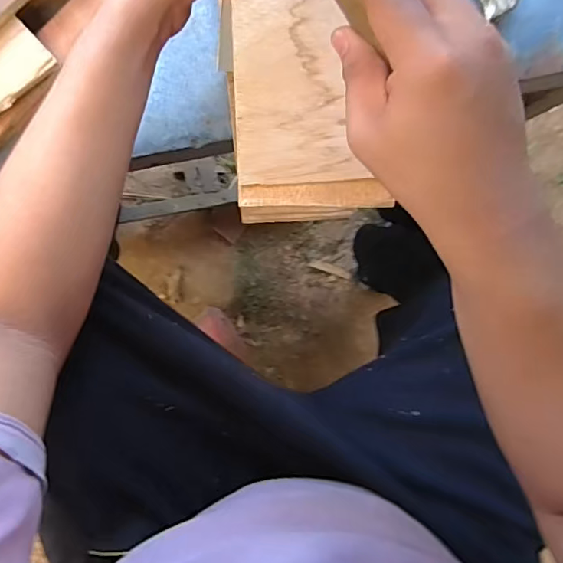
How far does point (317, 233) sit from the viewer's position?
3.585 ft

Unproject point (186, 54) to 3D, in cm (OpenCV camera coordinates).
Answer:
(-9.8, -23.3, 47.0)

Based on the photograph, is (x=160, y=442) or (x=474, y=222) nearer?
(x=474, y=222)

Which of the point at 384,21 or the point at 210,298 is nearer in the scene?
the point at 384,21

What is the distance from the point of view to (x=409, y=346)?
59.6 centimetres

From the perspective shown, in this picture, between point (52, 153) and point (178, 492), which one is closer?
point (52, 153)

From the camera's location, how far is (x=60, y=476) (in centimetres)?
37.6

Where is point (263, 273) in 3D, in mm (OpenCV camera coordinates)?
(-47, -21, 1056)

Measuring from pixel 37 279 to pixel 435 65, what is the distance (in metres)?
0.258

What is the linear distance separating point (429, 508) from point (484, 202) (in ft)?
1.251

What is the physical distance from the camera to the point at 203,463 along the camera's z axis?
1.459 ft

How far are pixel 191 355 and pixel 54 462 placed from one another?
5.21 inches

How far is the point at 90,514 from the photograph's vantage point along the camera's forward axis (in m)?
0.391

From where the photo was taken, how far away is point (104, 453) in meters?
0.392

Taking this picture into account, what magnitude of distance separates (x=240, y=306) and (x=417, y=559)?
0.692 metres

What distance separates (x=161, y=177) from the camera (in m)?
0.994

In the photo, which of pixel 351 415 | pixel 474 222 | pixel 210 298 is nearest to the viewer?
pixel 474 222

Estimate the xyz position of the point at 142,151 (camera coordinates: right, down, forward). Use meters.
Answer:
(-0.138, -0.130, 0.459)

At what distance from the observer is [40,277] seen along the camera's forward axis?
0.985 ft

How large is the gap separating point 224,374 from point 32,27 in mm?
362

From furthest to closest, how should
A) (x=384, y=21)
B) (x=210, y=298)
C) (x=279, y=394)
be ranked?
(x=210, y=298) > (x=279, y=394) > (x=384, y=21)

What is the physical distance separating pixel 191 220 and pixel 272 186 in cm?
67.9

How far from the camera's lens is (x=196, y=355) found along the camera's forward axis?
0.414 metres
